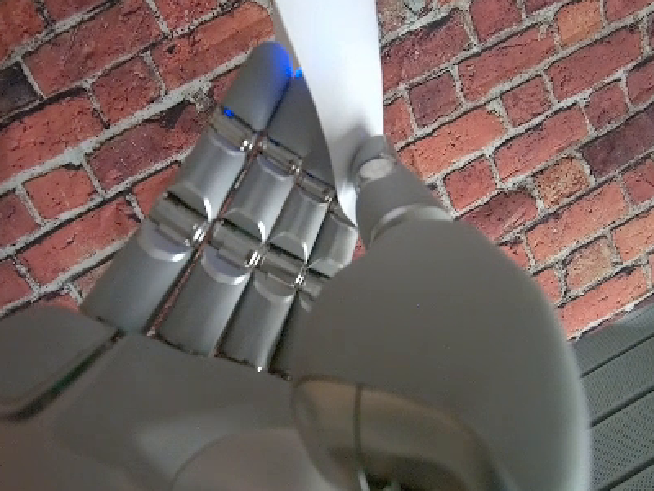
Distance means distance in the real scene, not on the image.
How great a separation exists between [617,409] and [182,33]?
1.745 metres

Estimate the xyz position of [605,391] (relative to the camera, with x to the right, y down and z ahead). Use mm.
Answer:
(1057, 525, 1499)

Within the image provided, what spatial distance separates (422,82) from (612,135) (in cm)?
34.5

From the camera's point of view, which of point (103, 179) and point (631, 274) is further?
point (631, 274)

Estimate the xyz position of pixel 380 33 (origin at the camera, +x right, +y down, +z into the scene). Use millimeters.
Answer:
(74, -288, 571)

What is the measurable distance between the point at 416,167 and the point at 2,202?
2.030 feet

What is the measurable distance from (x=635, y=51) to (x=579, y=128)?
0.158 meters

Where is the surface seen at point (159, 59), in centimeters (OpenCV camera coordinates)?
(-24.5, -24.8, 51.9)

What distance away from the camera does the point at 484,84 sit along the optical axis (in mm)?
627

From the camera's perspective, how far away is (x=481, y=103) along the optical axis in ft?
2.054

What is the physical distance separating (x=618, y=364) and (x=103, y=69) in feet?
6.440

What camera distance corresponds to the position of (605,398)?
1.473 m

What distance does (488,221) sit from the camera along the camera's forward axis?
2.056 feet

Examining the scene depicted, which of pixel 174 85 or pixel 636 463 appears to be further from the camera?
pixel 636 463

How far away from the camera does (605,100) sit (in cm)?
68.3

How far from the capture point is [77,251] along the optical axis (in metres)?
0.515

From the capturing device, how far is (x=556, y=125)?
658mm

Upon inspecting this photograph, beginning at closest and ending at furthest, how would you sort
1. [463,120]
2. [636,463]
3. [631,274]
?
1. [463,120]
2. [631,274]
3. [636,463]

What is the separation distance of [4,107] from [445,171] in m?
0.656

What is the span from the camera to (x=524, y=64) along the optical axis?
25.37 inches

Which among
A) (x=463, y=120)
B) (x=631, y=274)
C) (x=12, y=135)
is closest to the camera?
(x=12, y=135)

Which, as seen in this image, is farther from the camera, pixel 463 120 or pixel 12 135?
pixel 463 120

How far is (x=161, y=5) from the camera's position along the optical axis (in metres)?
0.512
